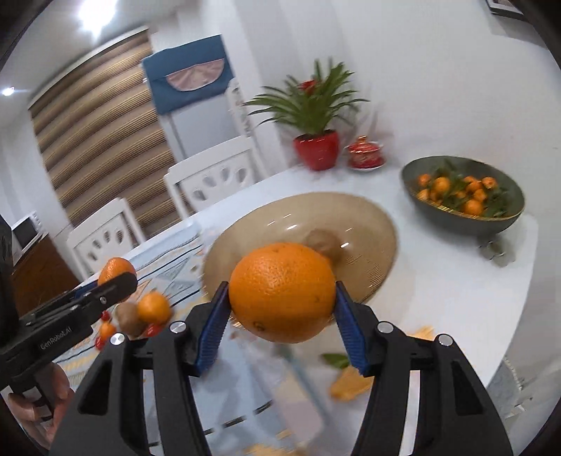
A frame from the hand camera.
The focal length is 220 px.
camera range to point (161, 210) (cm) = 173.0
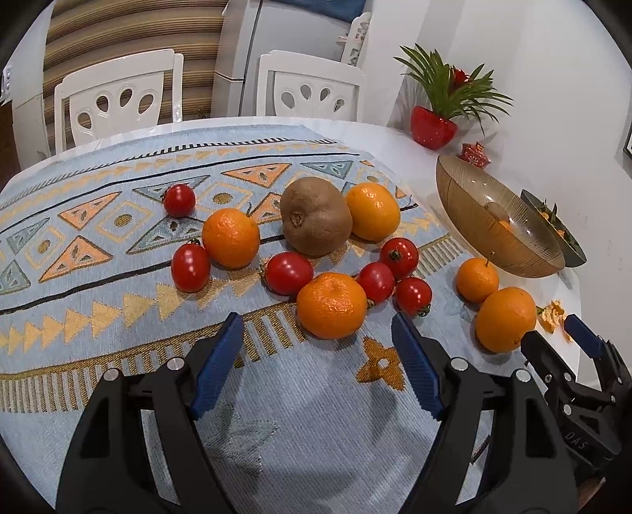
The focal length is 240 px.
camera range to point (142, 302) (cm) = 12.8
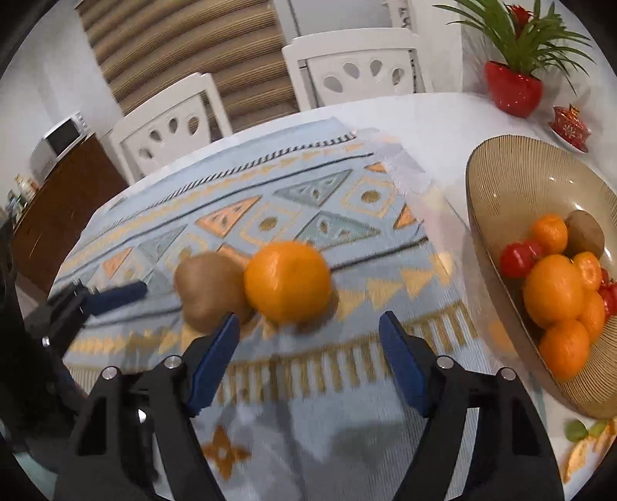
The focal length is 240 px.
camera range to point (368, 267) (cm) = 17.6
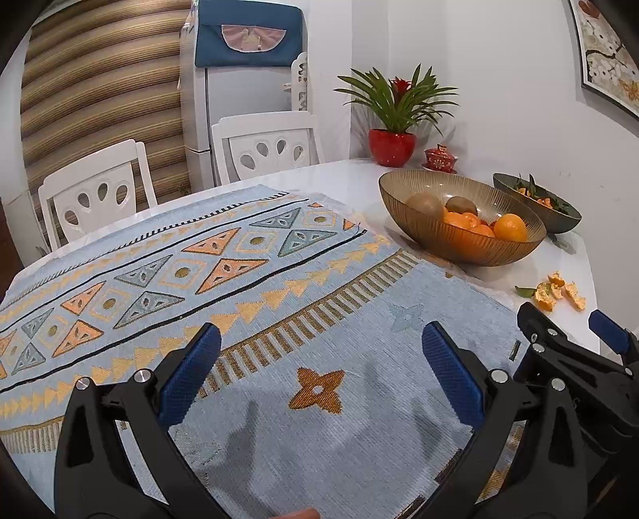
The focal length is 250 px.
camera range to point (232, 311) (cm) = 20.9
